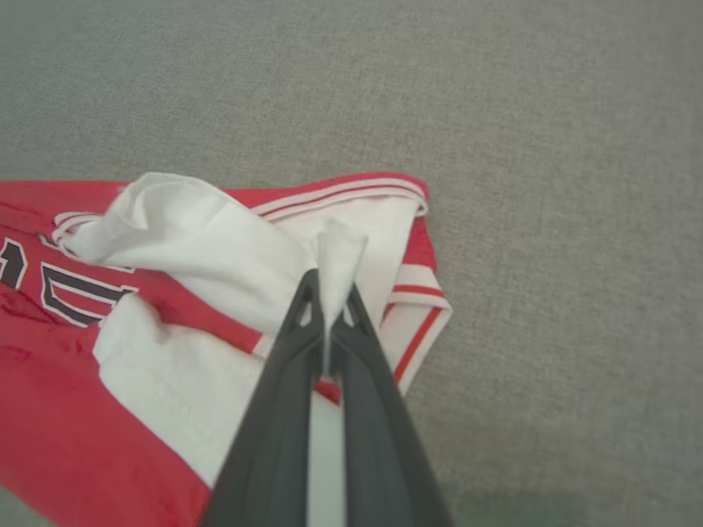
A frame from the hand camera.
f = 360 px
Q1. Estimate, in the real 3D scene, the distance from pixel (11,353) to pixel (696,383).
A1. Approx. 29.7 cm

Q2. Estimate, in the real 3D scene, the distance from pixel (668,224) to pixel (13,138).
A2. Approx. 36.5 cm

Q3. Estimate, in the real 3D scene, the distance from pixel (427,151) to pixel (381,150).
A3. Approx. 2.2 cm

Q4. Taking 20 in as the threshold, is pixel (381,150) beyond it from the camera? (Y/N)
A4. N

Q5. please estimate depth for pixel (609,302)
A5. Approx. 14.9 cm

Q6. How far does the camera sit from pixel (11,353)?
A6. Approx. 16.1 cm

